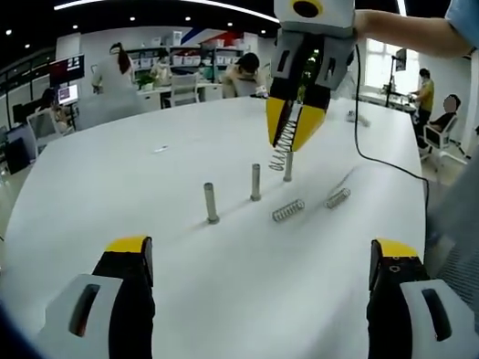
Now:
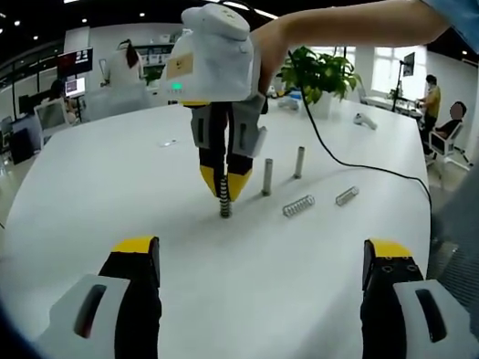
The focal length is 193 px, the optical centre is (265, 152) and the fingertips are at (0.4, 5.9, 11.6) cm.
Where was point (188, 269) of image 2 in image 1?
[181, 272]
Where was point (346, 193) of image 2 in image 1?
[337, 195]
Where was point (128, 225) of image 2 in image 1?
[123, 231]
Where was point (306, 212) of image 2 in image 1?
[296, 216]
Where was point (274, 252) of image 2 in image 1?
[264, 258]
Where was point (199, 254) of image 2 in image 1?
[191, 258]
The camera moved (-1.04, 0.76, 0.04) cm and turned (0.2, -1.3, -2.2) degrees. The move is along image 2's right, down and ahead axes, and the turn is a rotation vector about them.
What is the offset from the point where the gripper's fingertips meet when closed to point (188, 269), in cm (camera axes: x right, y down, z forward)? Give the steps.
Match in image 1: (181, 272)
Lens distortion: too large to triangulate
Depth ~ 15.8 cm
Right of the camera ~ -7.8 cm
Down from the camera ~ 11.8 cm
From the fingertips = (right, down, depth) - fingertips = (-7.8, 11.8, 15.8) - (0.4, 5.9, 11.6) = (-8.2, 5.9, 4.2) cm
If I closed now, would that point be between the fingertips? no
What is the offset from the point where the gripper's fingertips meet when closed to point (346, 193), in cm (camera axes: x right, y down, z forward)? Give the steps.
Match in image 1: (337, 195)
Lens distortion: small
With the camera's turn undone = (337, 195) rotated by (-0.2, 1.3, 2.2) degrees = (340, 199)
Parallax in x = 340 - 346 = -6 px, too small to triangulate
Depth ~ 28.8 cm
Right of the camera ~ 13.1 cm
Down from the camera ~ 6.6 cm
From the fingertips = (right, down, depth) - fingertips = (13.1, 6.6, 28.8) - (0.4, 5.9, 11.6) = (12.7, 0.7, 17.2) cm
If I closed now, would that point be between the fingertips? no
